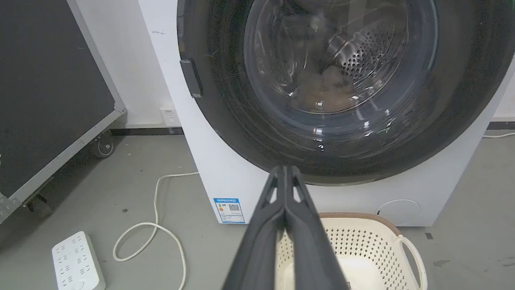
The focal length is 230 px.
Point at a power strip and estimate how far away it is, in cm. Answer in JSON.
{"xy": [81, 281], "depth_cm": 56.5}
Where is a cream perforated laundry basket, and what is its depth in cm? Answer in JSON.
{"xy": [367, 240], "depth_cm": 55.6}
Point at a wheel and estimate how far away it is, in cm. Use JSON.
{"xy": [37, 205], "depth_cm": 74.5}
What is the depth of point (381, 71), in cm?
40.1
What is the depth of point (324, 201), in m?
0.582
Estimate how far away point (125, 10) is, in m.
0.832
